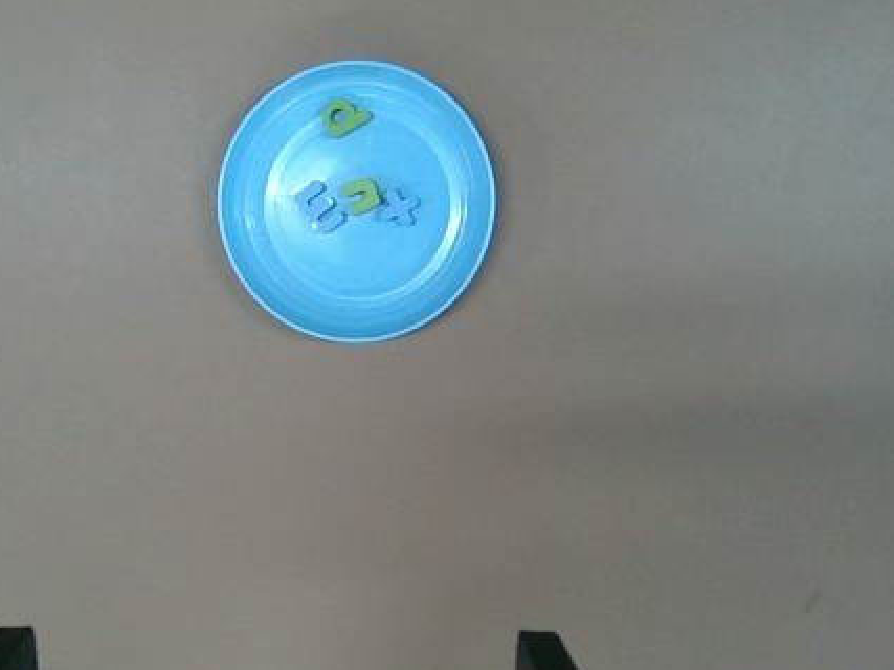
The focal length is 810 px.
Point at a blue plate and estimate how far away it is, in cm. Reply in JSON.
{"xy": [354, 185], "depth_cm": 59.5}
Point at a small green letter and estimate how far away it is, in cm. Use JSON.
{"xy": [342, 116], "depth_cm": 58.6}
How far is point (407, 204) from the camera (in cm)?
59.6
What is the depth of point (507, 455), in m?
0.631
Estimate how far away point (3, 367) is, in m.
0.648
